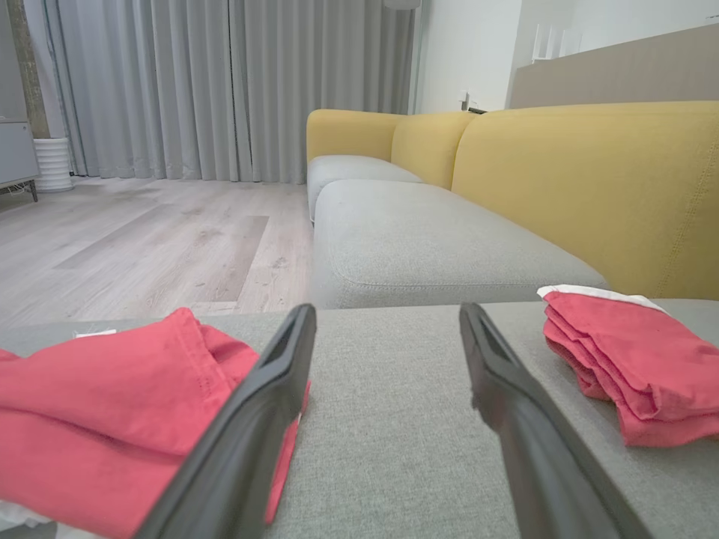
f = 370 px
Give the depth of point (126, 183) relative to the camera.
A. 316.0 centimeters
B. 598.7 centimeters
A. 316.0 centimeters

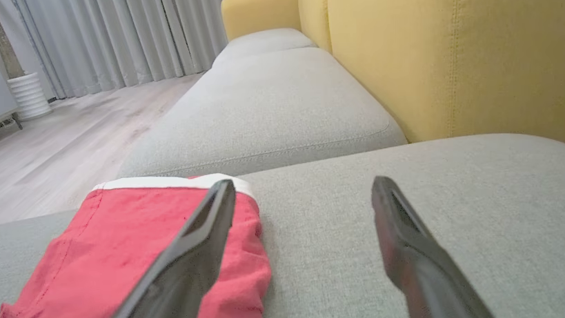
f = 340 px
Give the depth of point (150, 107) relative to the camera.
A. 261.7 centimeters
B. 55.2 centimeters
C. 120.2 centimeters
A. 261.7 centimeters

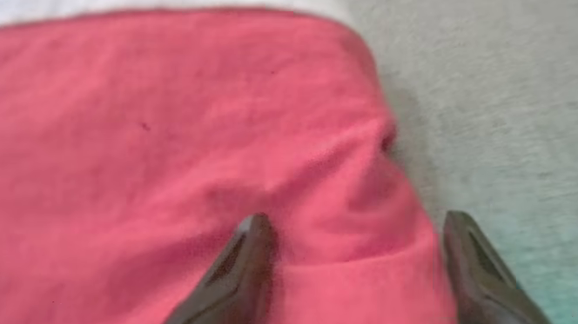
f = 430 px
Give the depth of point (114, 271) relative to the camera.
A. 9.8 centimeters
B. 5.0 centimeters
A. 9.8 centimeters

